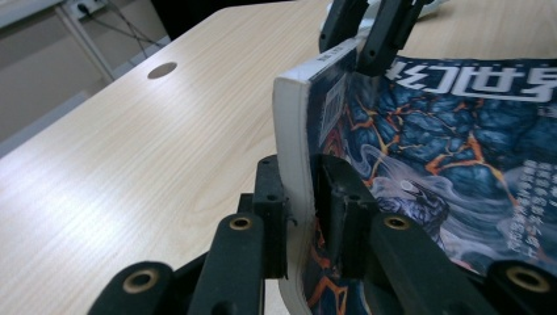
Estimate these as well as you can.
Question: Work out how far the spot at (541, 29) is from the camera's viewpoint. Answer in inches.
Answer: About 10.7 inches.

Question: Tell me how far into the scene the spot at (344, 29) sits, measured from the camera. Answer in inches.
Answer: Looks like 6.5 inches.

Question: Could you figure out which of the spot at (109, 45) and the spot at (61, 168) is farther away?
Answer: The spot at (109, 45), I'd say.

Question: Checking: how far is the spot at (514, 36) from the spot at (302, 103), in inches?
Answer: roughly 12.4 inches

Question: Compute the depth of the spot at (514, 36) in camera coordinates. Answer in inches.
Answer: The depth is 10.8 inches.

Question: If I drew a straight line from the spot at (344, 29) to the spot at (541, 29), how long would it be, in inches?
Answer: I'd say 9.6 inches.

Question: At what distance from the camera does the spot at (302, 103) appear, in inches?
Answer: The spot at (302, 103) sits about 3.0 inches away.

